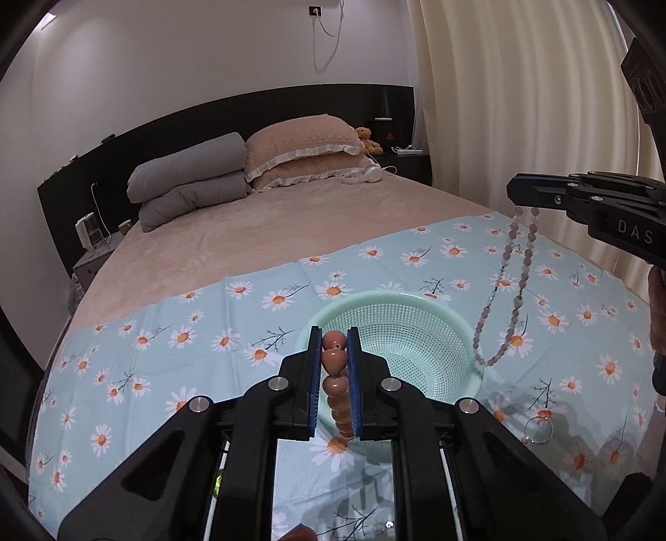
I need to know which of the surface at (167,274) and the surface at (490,369) is farther from the camera. Tell me briefly.
=> I'd go with the surface at (167,274).
depth from camera for the surface at (272,77)
Tell me briefly.
=> About 1292 mm from the camera.
Give me the range from the camera to the surface at (458,155). Tell me briefly.
=> Around 1368 mm.
Could you estimate how far the surface at (523,373) is from the camera? Tell me briefly.
=> The surface at (523,373) sits about 267 mm away.
Find the depth of the surface at (233,242). Tell me briefly.
=> That's 720 mm.
Where along the depth axis is the surface at (209,396), counting from the camera? Tell me briefly.
=> Approximately 296 mm.
Kindly provide the distance between the surface at (272,77) and the surface at (523,373). Tell me briefly.
=> Roughly 1861 mm.
Roughly how far is the surface at (458,155) from the surface at (167,274) in the actual scene? Tell me briefly.
=> Close to 1649 mm.
